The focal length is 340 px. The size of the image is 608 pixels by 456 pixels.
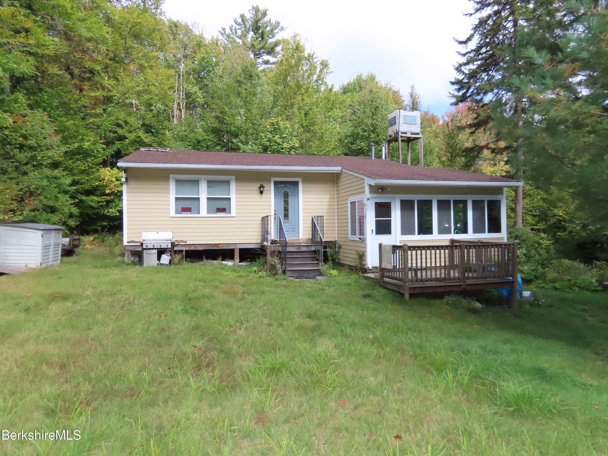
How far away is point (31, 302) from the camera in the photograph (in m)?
5.86

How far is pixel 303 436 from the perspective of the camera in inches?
102

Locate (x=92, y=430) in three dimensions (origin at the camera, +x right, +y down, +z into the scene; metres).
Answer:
(-1.59, 1.52, 2.55)

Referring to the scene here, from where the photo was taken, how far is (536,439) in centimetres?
258

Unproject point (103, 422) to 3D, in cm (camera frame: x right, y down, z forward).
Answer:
(-156, 152, 265)

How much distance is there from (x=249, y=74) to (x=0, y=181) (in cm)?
1608

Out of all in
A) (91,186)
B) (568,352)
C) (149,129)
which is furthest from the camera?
(149,129)

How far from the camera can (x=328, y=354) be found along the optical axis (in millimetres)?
4008

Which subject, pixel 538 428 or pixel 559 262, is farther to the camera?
pixel 559 262

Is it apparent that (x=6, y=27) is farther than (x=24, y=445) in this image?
Yes

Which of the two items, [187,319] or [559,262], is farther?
[559,262]

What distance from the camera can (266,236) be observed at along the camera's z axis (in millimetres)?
11070

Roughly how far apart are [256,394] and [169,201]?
29.1 feet

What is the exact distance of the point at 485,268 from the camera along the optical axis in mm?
7781

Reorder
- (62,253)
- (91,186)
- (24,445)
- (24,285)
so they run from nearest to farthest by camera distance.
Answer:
(24,445) < (24,285) < (62,253) < (91,186)

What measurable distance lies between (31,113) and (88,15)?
6.49 meters

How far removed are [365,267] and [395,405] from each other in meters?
6.73

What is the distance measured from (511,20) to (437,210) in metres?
10.9

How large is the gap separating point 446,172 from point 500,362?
8391 mm

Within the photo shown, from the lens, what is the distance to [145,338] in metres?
4.41

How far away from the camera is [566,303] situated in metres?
8.59

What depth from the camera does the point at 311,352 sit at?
4059 mm

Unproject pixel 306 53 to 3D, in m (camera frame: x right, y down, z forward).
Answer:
(0.18, -11.75, 22.81)
